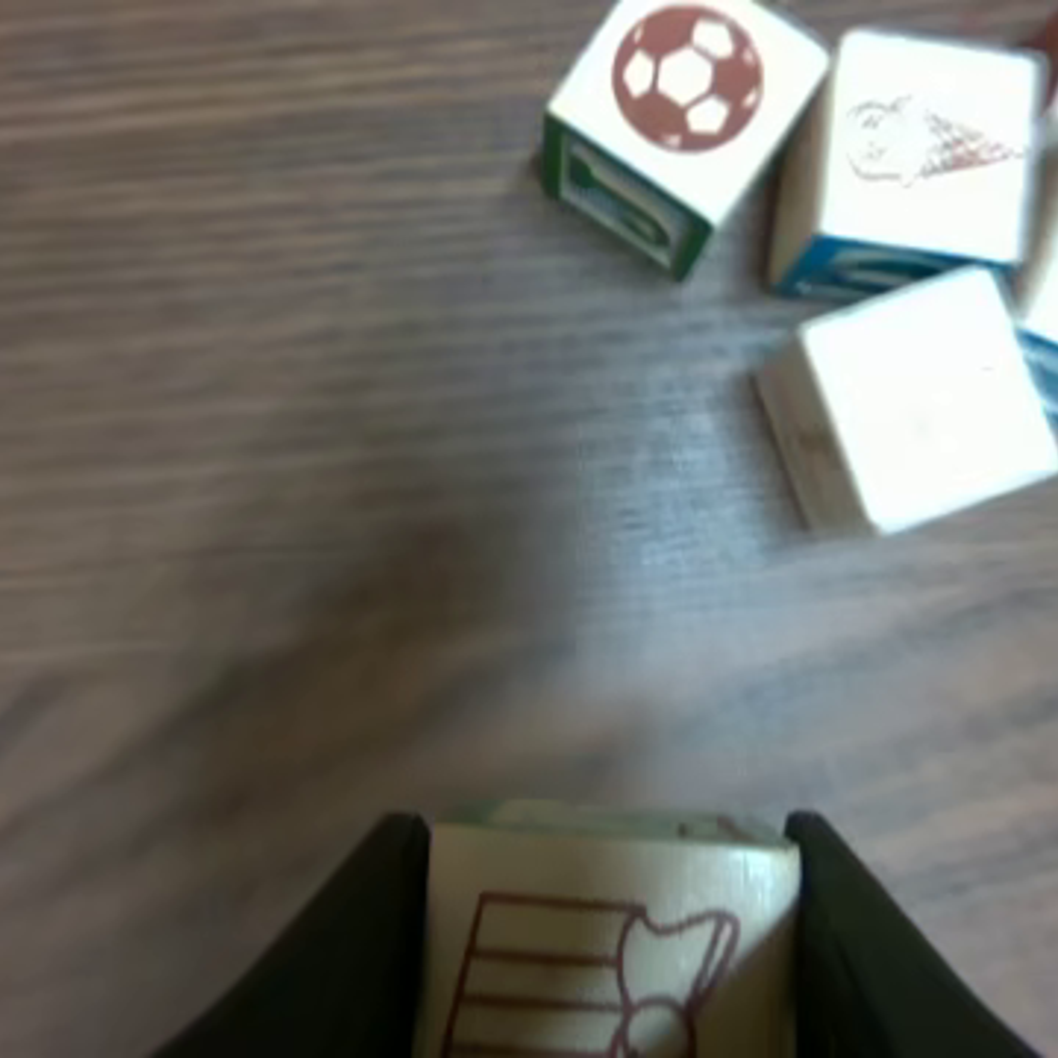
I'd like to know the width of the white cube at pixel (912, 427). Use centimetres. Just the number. 3.7
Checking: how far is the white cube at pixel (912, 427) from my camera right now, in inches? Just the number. 5.2
